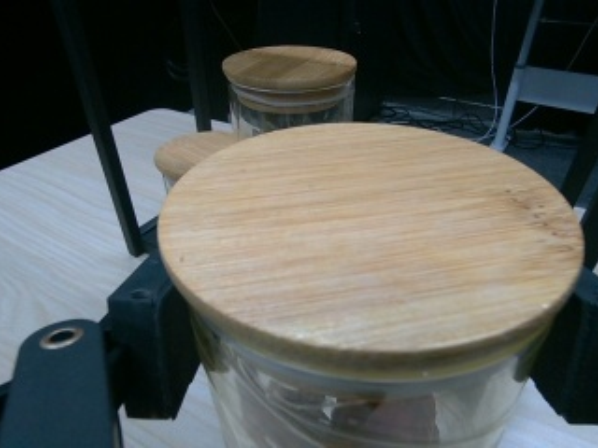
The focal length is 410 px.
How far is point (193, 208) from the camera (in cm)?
7.4
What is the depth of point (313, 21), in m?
1.54
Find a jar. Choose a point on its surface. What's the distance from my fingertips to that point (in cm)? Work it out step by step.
Where the fingertips would meet: pixel (347, 247), depth ≈ 11.2 cm
Jar: pixel (369, 280), depth ≈ 5.9 cm
Forward = object depth − fingertip depth = 5.9 − 11.2 = -5.3 cm
Right of the fingertips ≈ -0.1 cm
Down from the fingertips ≈ 0.2 cm
Total distance = √(forward² + right² + down²) = √((-5.3)² + (-0.1)² + 0.2²) = 5.3 cm
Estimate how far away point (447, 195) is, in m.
0.08
